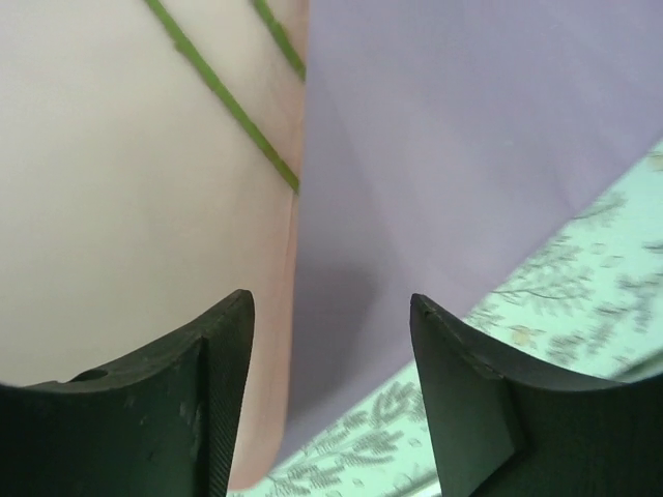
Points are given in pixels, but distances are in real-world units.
[INFO] point-to-point distance the spot at pixel (55,264)–the spot at pixel (647,60): 11.9 inches
[INFO] the spot at pixel (169,127) distance to camera: 7.0 inches
[INFO] lens-to-spot at pixel (647,60) distance: 8.1 inches
